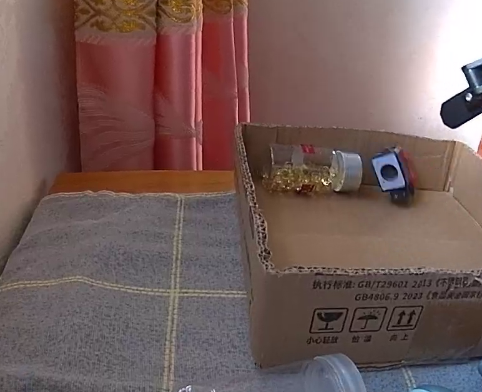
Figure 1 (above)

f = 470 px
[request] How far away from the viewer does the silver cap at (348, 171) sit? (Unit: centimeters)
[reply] 44.6
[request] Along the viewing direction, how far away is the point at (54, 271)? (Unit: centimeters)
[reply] 33.5
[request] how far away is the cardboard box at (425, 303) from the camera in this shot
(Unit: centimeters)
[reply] 25.6
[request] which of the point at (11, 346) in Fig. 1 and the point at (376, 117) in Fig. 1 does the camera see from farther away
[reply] point at (376, 117) in Fig. 1
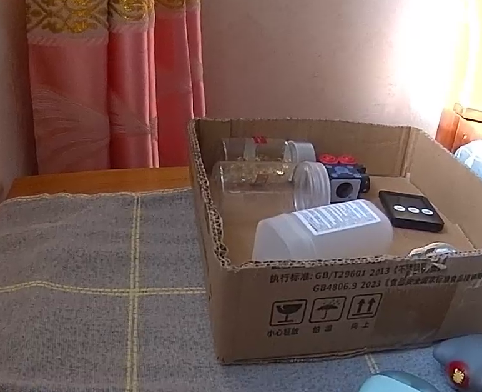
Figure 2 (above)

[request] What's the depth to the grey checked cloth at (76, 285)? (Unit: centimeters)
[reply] 32.2
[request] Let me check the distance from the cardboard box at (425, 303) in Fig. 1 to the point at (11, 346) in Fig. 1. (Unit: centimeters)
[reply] 25.9
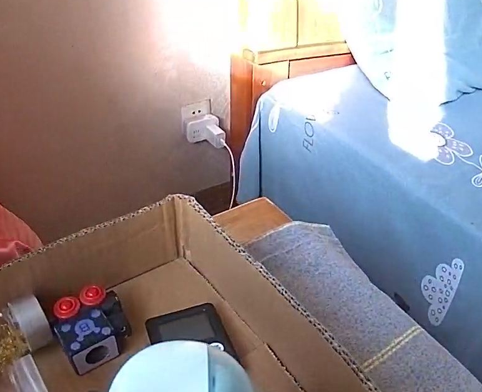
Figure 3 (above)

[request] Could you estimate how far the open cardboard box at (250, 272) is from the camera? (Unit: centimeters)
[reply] 30.4
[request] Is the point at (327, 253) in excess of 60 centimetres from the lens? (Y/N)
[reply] N
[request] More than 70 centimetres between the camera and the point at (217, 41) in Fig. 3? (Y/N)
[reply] Y
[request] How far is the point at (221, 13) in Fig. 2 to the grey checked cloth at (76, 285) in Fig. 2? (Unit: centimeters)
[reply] 90.4
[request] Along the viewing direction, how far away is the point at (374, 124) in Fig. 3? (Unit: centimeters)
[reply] 90.2
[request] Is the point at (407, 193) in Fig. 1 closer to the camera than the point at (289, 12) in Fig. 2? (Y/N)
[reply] Y
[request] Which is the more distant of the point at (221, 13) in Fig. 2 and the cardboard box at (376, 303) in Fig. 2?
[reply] point at (221, 13) in Fig. 2
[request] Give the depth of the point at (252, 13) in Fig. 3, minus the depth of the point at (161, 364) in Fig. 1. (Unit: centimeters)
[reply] 67.5
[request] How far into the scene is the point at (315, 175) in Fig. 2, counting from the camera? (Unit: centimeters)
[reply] 38.0
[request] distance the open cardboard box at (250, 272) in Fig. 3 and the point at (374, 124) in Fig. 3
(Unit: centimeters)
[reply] 68.1
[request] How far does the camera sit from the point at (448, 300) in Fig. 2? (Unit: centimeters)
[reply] 28.0
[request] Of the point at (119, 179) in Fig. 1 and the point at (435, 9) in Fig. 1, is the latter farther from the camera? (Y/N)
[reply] Y
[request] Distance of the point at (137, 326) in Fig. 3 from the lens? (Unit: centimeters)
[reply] 33.2
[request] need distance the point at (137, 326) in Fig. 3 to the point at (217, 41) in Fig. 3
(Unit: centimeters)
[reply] 94.0
